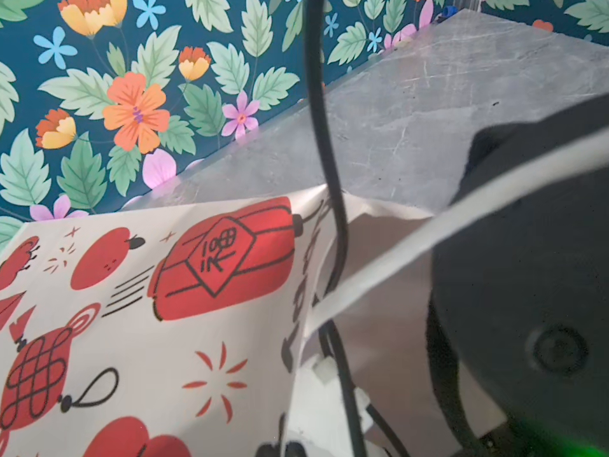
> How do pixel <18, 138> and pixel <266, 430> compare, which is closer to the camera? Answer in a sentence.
In the depth comparison of pixel <18, 138> and pixel <266, 430>, the closer one is pixel <266, 430>.
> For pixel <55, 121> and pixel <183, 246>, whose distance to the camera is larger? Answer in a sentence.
Of pixel <55, 121> and pixel <183, 246>, the one sitting further away is pixel <55, 121>.
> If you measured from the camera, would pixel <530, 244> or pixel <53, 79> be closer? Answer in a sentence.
Between pixel <530, 244> and pixel <53, 79>, the lens is nearest to pixel <530, 244>.
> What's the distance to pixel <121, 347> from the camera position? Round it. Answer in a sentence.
Pixel <121, 347> is at a depth of 0.15 m.
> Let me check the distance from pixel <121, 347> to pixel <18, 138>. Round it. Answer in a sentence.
As the crow flies, pixel <121, 347> to pixel <18, 138> is 0.32 m.
